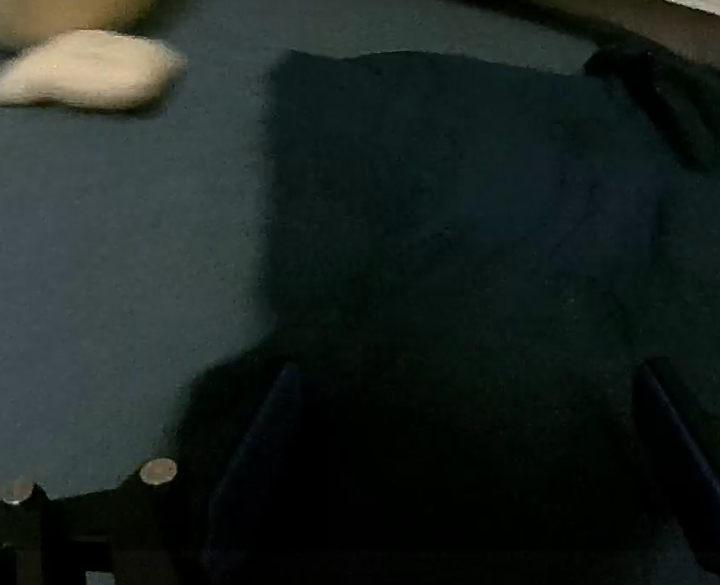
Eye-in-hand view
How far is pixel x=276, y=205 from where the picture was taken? It's roughly 22.5 cm from the lens.
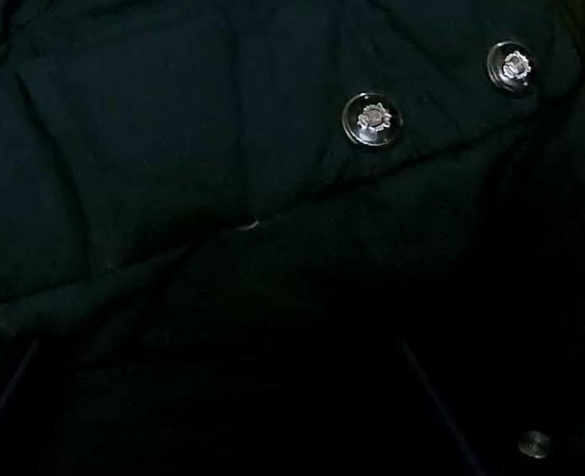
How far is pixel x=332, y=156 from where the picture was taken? It's roughly 11.8 cm from the lens.
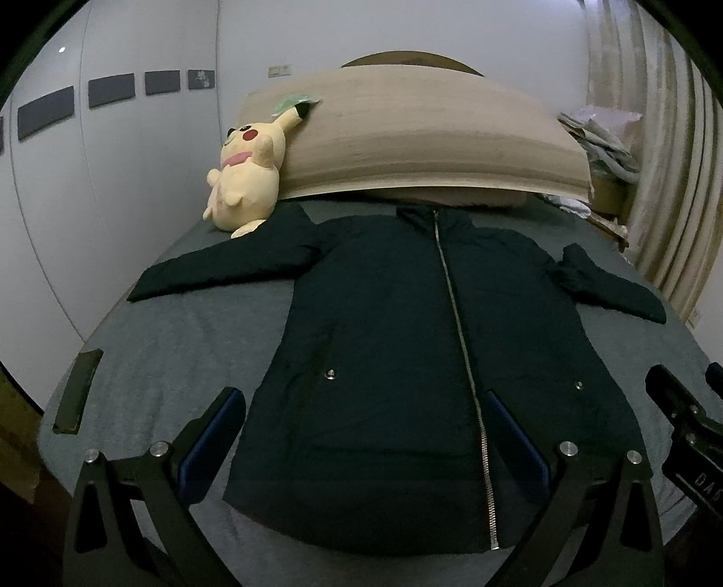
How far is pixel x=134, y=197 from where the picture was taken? It's roughly 100.6 cm from the lens.
